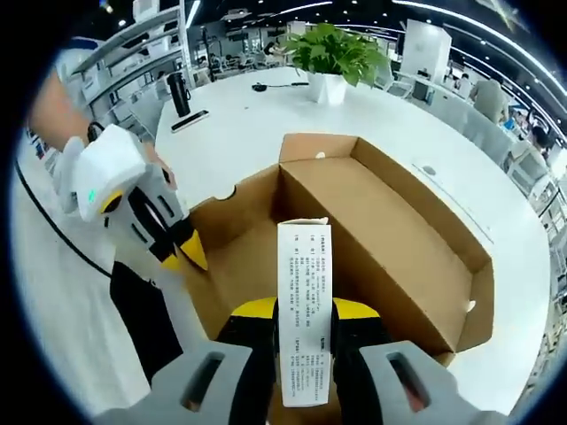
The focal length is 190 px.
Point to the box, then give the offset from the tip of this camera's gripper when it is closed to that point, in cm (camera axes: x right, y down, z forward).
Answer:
[390, 230], offset (9.3, -4.0, 6.5)

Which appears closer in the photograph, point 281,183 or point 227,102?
point 281,183

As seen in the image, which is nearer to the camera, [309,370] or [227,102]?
[309,370]

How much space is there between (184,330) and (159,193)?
182 mm

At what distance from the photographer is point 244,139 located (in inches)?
17.61

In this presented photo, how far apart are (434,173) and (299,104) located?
1.703 feet

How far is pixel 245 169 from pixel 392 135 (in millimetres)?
433

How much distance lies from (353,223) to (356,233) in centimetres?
1.3

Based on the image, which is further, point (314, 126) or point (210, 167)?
point (314, 126)

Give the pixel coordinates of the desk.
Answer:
(266, 124)

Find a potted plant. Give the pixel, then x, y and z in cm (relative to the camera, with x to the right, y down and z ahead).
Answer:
(332, 57), at (11.3, -50.8, 42.9)

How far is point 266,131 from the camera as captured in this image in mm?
471

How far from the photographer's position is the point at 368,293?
0.18m

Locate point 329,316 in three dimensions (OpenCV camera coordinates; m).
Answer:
(0.016, 0.051, 0.086)

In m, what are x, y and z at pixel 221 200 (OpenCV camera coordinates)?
(-0.090, -0.020, 0.210)

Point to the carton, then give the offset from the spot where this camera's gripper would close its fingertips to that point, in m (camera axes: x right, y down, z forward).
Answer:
(304,310), offset (-0.008, -0.008, -0.041)

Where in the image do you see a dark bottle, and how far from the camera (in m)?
(180, 93), 0.546 m

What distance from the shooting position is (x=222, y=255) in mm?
249

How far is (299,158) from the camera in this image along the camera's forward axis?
247 mm

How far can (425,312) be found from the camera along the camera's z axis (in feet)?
0.40

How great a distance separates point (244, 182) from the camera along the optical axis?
8.35 inches

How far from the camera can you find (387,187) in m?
0.27
